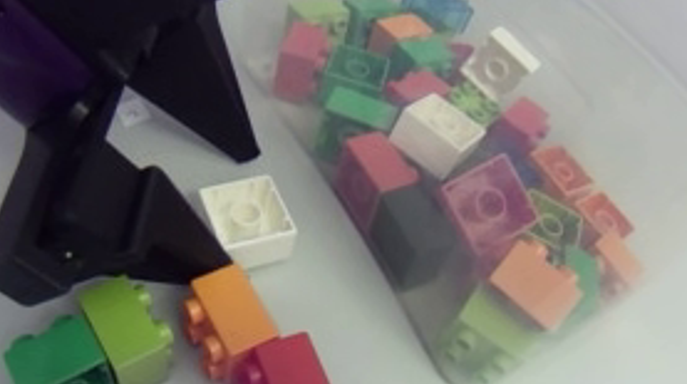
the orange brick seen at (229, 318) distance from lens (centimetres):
18.9
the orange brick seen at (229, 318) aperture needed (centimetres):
2.8
